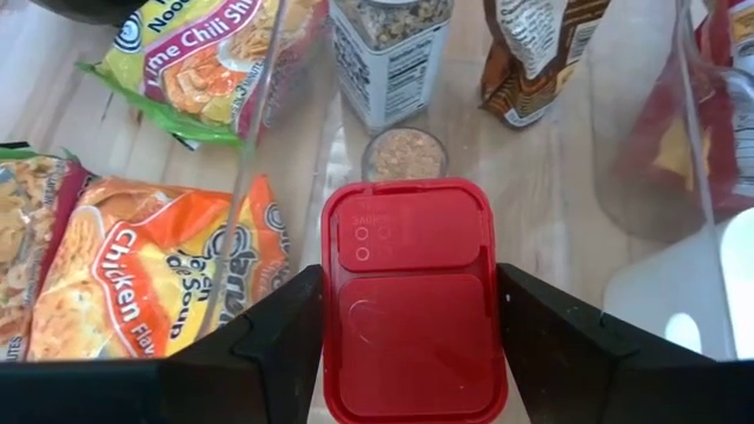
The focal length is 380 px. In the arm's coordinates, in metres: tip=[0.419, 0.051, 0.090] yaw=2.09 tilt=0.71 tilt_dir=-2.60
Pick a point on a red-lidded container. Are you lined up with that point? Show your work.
Red-lidded container: at (411, 309)
Going straight down, the gripper lands at: (414, 282)
Offset right in the image ≈ -0.001 m
Offset up in the image ≈ -0.008 m
Image right, in the arm's axes = (cos(yaw), sin(yaw)) = (cos(2.09), sin(2.09)) = (-0.496, 0.868)
Image up, in the arm's axes = (-sin(yaw), cos(yaw)) = (-0.868, -0.496)
Move = offset right × image right + offset up × image up = -0.001 × (-0.496, 0.868) + (-0.008) × (-0.868, -0.496) = (0.007, 0.003) m
New position = tip + move = (0.419, 0.051) + (0.007, 0.003) = (0.426, 0.054) m
Distance to move = √(0.007² + 0.003²) = 0.008 m
Lined up (within 0.02 m)? 0.008 < 0.02, so yes
